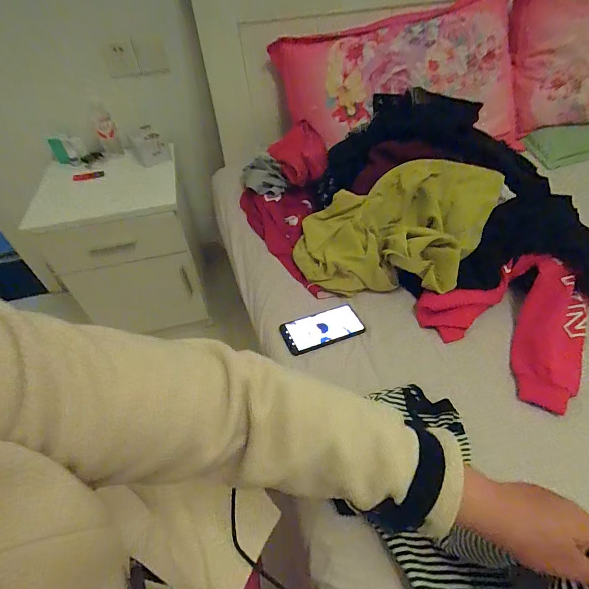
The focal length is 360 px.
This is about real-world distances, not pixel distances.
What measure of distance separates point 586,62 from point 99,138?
1.49 meters

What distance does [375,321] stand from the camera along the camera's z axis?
0.73 meters

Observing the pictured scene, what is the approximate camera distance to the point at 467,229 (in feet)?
2.47

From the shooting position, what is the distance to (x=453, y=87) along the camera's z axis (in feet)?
3.48

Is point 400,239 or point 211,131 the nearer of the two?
point 400,239

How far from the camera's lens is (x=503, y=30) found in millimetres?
1016

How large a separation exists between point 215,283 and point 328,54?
0.82 meters

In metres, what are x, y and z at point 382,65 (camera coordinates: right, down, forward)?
(0.236, -0.616, 0.956)

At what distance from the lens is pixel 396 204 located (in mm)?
780

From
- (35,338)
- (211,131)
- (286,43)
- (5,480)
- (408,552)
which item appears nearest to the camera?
(5,480)

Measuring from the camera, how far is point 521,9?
1063 millimetres

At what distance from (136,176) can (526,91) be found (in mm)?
1251

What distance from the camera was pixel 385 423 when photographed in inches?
10.92

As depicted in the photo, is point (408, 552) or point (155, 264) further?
point (155, 264)

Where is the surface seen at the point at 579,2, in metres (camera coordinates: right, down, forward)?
(0.813, -0.833, 1.016)

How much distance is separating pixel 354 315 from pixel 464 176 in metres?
0.40

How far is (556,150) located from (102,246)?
1.40 meters

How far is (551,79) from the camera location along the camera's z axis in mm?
1089

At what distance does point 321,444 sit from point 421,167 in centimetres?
70.4

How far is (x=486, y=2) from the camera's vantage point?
97.7cm

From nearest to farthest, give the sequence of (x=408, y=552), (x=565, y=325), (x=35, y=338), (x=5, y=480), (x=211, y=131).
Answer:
(x=5, y=480) → (x=35, y=338) → (x=408, y=552) → (x=565, y=325) → (x=211, y=131)

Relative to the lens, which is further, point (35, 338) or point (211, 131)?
point (211, 131)

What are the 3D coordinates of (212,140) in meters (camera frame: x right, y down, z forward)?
(-0.241, -0.454, 1.048)
